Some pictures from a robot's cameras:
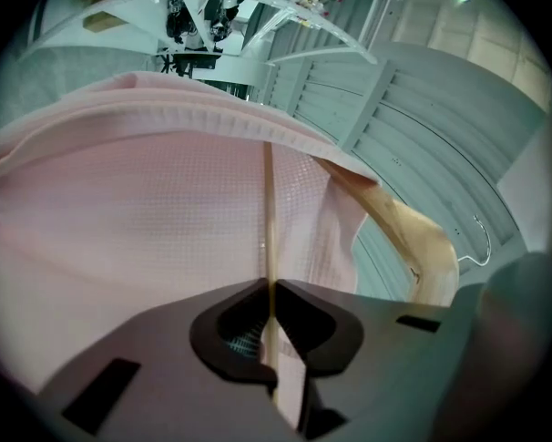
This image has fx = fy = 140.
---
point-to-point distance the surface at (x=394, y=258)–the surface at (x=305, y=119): 9 ft
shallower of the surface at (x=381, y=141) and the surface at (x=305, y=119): the surface at (x=381, y=141)
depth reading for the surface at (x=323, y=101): 6 ft
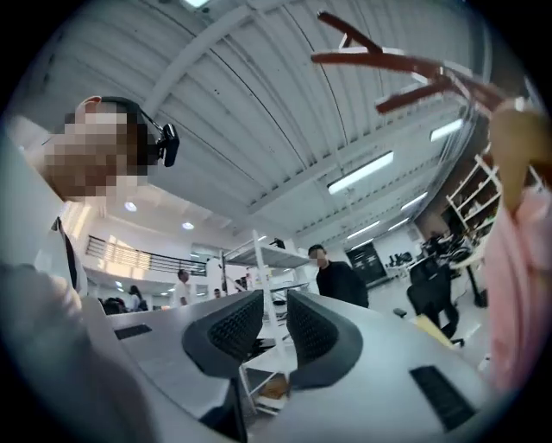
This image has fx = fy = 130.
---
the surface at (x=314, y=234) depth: 12 ft
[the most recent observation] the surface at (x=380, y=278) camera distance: 16 ft
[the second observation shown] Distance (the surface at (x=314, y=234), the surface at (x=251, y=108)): 11 ft
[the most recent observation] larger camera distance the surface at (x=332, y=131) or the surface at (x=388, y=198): the surface at (x=388, y=198)
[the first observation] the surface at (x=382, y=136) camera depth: 4 ft
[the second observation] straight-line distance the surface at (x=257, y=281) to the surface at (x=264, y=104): 6 ft
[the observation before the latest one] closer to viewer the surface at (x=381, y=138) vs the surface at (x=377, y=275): the surface at (x=381, y=138)
